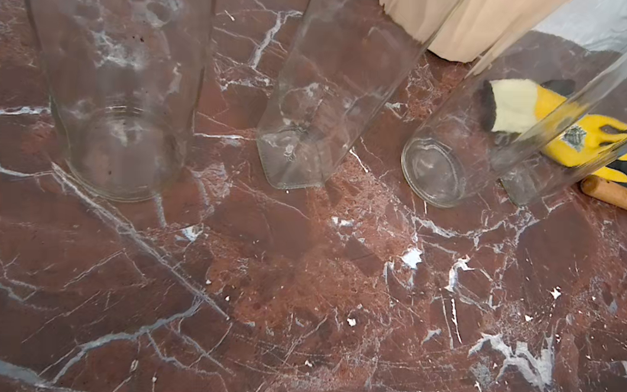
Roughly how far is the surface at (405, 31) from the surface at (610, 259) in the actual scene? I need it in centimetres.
I get 38.7cm.
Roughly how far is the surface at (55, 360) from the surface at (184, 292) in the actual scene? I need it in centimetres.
I get 7.0cm.
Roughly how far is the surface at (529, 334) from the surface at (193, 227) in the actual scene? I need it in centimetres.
I get 28.8cm.
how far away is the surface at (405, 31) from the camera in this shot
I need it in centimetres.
Maybe 18.8cm.
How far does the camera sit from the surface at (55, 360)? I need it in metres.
Its depth is about 0.208m.
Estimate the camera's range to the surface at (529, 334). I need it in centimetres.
Estimated at 33.5cm.
